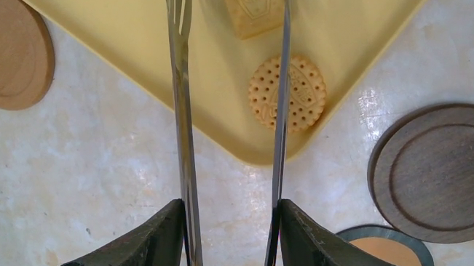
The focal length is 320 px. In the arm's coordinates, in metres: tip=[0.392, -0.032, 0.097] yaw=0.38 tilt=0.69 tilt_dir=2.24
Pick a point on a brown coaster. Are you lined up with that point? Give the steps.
Brown coaster: at (451, 162)
Spot straight below the gripper: (260, 169)
Offset right in the image ≈ 0.119 m
Offset up in the image ≈ 0.012 m
Image right, in the arm's axes = (cos(yaw), sin(yaw)) = (cos(0.38), sin(0.38)) = (0.929, 0.371)
Image up, in the arm's axes = (-sin(yaw), cos(yaw)) = (-0.371, 0.929)
Move = offset right × image right + offset up × image up = 0.119 × (0.929, 0.371) + 0.012 × (-0.371, 0.929) = (0.106, 0.055) m
Target = tip + move = (0.392, -0.032) + (0.106, 0.055) = (0.498, 0.023) m
Distance to move = √(0.106² + 0.055²) = 0.119 m
Lined up (within 0.02 m)? 0.119 ≥ 0.02, so no
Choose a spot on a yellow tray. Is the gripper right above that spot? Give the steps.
Yellow tray: at (350, 18)
Spot straight below the gripper: (260, 169)
Offset right in the image ≈ 0.053 m
Offset up in the image ≈ 0.096 m
Image right, in the arm's axes = (cos(yaw), sin(yaw)) = (cos(0.38), sin(0.38)) = (0.929, 0.371)
Image up, in the arm's axes = (-sin(yaw), cos(yaw)) = (-0.371, 0.929)
Move = offset right × image right + offset up × image up = 0.053 × (0.929, 0.371) + 0.096 × (-0.371, 0.929) = (0.014, 0.109) m
Target = tip + move = (0.392, -0.032) + (0.014, 0.109) = (0.406, 0.077) m
Distance to move = √(0.014² + 0.109²) = 0.110 m
Lined up (within 0.02 m)? 0.110 ≥ 0.02, so no
